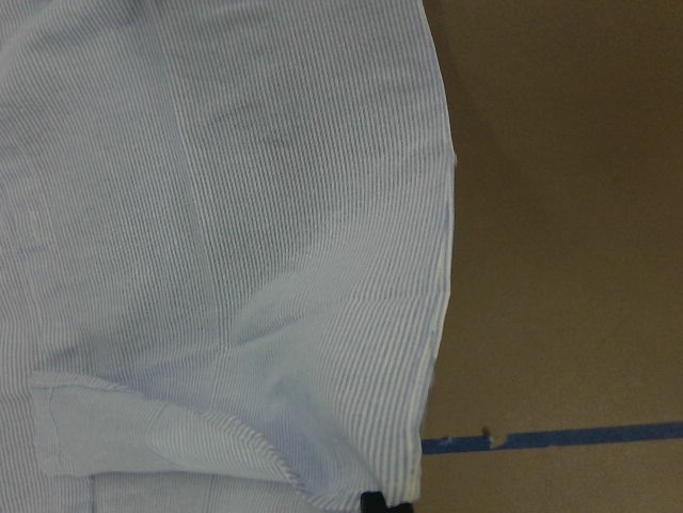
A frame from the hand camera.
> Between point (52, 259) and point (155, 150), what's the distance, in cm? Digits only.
8.8
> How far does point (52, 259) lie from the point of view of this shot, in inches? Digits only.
11.0
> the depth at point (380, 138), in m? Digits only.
0.249
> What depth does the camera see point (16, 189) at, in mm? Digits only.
280
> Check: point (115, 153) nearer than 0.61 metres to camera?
yes
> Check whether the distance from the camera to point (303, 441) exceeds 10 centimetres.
yes
